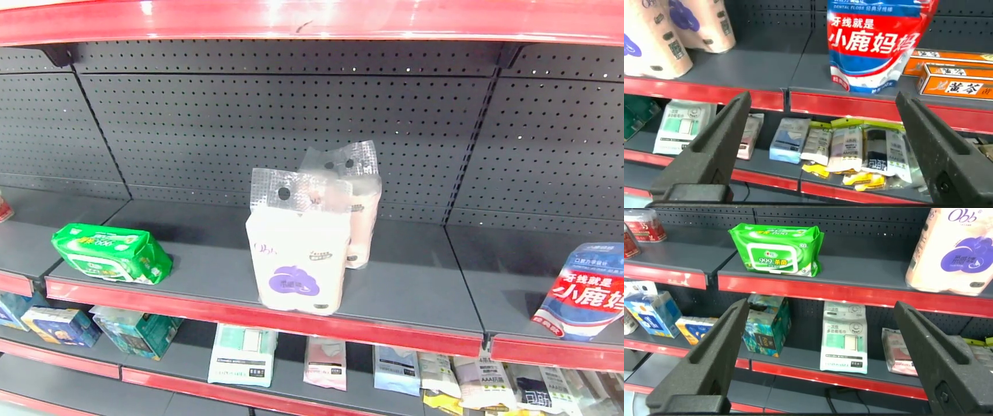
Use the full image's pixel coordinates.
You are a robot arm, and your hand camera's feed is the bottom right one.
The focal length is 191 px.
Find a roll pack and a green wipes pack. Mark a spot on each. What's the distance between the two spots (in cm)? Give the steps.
Roll pack: pixel (949, 251), depth: about 34.9 cm
Green wipes pack: pixel (777, 250), depth: about 39.7 cm
Offset in the image plane: about 32.5 cm
Depth offset = 39.7 - 34.9 = 4.8 cm
Total distance = sqrt(offset in the image plane^2 + depth offset^2) = sqrt(32.5^2 + 4.8^2) = 32.9 cm
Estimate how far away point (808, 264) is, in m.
0.42
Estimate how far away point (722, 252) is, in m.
0.53
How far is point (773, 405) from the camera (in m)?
0.90
